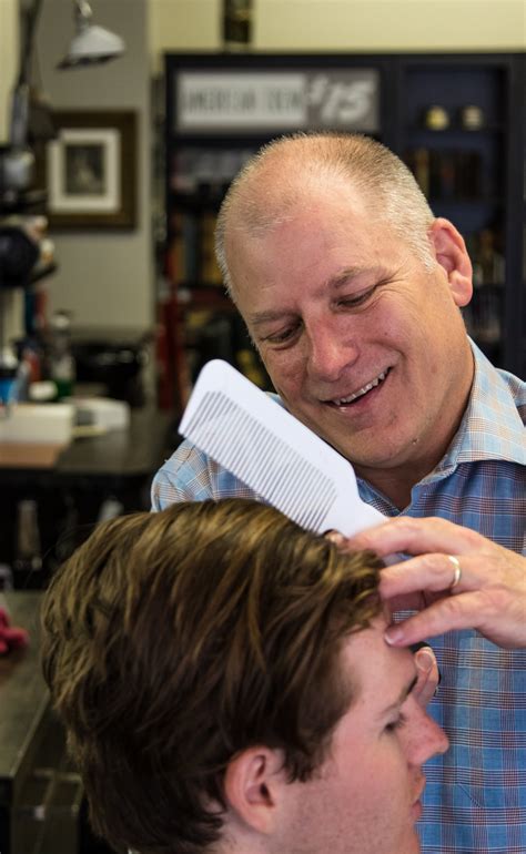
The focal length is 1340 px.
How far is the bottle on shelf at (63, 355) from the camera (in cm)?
557.0
